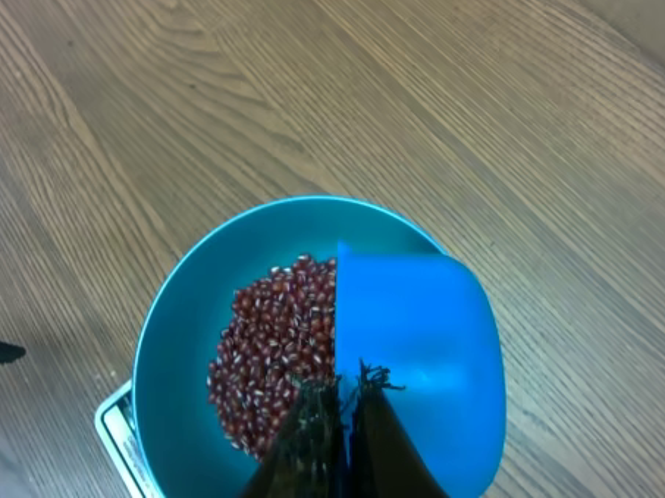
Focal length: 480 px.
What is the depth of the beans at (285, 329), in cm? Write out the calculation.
Actual size ≈ 11.0 cm
Edge pixels: (242, 448), (311, 258)
Size in the image = sqrt((311 - 242)^2 + (448 - 258)^2) = 202 px
Depth = focal length * actual size / size in the image = 480 * 11.0 / 202 = 26.1 cm
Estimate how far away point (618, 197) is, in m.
0.336
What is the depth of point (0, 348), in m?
0.232
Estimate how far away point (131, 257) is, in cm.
34.7
